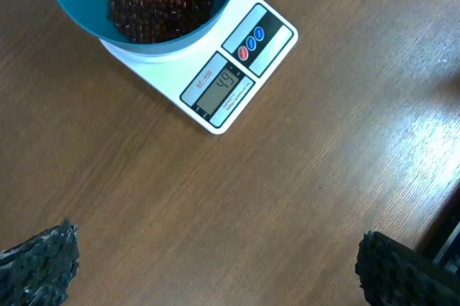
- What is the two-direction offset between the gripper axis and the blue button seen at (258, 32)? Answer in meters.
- It's 0.040 meters to the right and 0.030 meters up in the gripper's frame.
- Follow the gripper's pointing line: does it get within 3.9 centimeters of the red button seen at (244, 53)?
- Yes
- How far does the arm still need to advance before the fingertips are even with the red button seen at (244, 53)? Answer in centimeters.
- Close to 27.2 centimeters.
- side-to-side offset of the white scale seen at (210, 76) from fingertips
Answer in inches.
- Looks like 0.5 inches to the left.
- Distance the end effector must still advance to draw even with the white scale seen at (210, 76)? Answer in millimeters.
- The white scale seen at (210, 76): 256 millimeters.
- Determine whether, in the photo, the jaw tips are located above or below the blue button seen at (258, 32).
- The jaw tips appear below the blue button seen at (258, 32) in the photo.
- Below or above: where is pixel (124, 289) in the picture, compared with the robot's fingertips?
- Pixel (124, 289) appears below the robot's fingertips in the picture.
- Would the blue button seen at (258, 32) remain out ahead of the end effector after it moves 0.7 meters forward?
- No
